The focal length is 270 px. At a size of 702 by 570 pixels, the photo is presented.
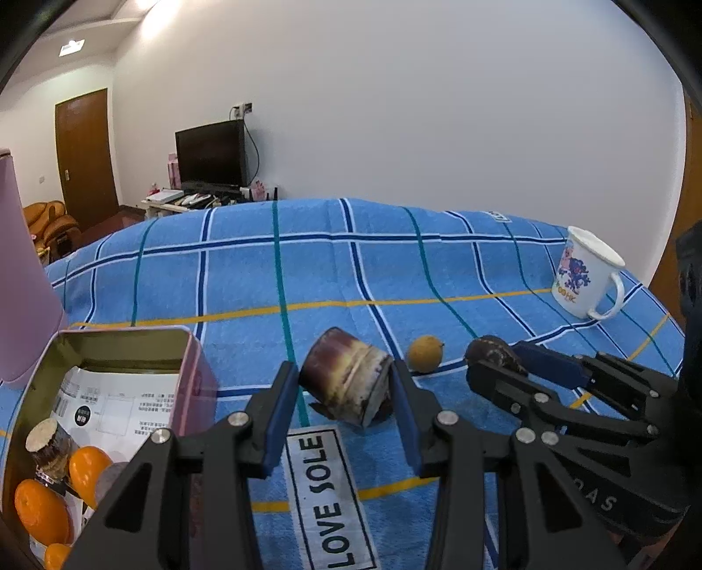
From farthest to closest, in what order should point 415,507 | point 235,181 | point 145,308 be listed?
point 235,181
point 145,308
point 415,507

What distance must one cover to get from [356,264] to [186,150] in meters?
1.98

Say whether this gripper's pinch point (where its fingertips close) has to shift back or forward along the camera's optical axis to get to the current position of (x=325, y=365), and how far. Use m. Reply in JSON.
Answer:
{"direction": "back", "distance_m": 0.020}

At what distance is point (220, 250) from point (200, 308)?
0.06m

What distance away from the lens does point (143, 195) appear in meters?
2.34

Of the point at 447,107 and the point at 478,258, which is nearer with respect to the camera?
the point at 478,258

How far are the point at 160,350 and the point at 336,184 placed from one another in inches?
52.93

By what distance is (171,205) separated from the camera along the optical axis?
1534mm

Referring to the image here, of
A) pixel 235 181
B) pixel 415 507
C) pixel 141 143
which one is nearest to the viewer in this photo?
pixel 415 507

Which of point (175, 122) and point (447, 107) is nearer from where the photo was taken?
point (447, 107)

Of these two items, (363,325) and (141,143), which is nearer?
(363,325)

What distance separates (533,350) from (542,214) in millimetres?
1167

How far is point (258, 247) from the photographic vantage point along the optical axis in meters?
0.25

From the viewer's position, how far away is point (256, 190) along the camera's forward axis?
1399mm

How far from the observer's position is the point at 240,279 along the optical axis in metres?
0.24

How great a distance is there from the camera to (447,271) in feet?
0.93

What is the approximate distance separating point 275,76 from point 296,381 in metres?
1.68

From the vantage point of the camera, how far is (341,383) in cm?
10.5

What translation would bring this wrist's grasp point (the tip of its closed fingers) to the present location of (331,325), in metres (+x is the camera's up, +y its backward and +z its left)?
(0.014, -0.088, 0.010)

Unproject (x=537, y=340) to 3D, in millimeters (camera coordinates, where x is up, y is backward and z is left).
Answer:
(-40, -215, -193)

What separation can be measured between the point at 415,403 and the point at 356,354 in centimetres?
3.5

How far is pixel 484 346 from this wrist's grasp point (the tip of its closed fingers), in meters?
0.08

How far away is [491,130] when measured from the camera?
83.9 cm

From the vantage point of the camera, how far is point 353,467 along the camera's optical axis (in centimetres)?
12.9

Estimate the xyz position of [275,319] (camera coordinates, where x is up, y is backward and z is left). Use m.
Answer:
(-0.017, -0.218, 0.057)

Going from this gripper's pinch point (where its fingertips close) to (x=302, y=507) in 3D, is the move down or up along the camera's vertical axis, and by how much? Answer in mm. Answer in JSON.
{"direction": "down", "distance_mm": 73}

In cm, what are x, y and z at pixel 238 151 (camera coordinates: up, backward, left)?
(88.2, -133.1, 62.7)
